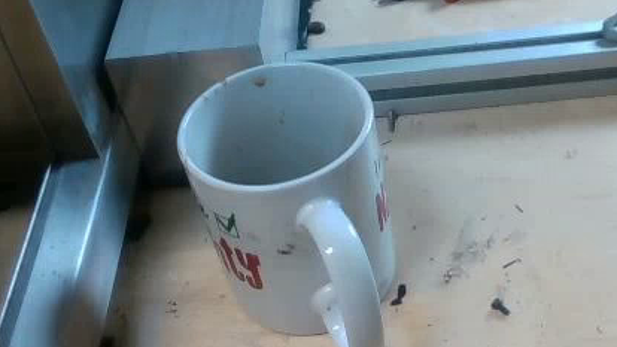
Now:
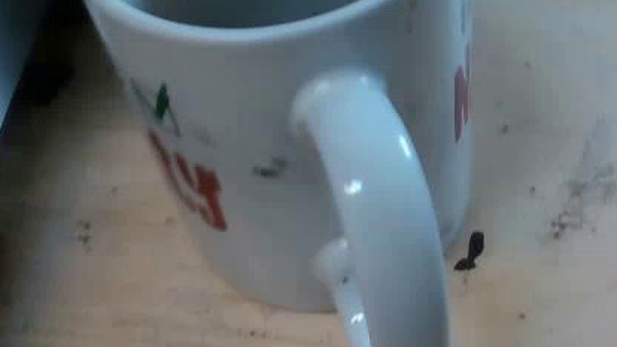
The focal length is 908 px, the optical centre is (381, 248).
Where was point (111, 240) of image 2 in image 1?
[190, 310]
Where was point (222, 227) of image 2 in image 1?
[260, 287]
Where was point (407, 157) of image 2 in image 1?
[354, 236]
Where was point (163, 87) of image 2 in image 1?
[232, 214]
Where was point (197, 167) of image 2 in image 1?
[247, 254]
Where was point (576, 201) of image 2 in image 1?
[456, 262]
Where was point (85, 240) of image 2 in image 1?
[174, 312]
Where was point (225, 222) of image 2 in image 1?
[262, 284]
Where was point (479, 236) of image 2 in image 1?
[403, 286]
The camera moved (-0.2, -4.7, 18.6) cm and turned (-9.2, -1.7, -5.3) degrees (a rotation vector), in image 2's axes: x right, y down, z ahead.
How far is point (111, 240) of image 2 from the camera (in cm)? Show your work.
Match in image 1: (190, 310)
Lens distortion: small
Without the rotation = (190, 310) rotated by (9.2, 1.7, 5.3) degrees = (219, 147)
Disparity in x = 219 - 111 = 108 px
Pixels from centre = 219 - 381 = -162 px
Depth = (focal length * move right - pixels from centre * move ahead) / disparity = (908 * (-0.2) - (-162) * 18.6) / 108 = (-181.6 - (-3013.2)) / 108 = 2831.6 / 108 = 26.2 cm
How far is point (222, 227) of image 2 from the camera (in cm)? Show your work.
Match in image 1: (260, 287)
Lens distortion: small
Without the rotation = (260, 287) rotated by (9.2, 1.7, 5.3) degrees = (290, 131)
Disparity in y = 131 - 227 = -96 px
Pixels from centre = 131 - 248 = -117 px
Depth = (focal length * move down - pixels from centre * move ahead) / disparity = (908 * (-4.7) - (-117) * 18.6) / (-96) = (-4267.6 - (-2176.2)) / (-96) = -2091.4 / (-96) = 21.8 cm
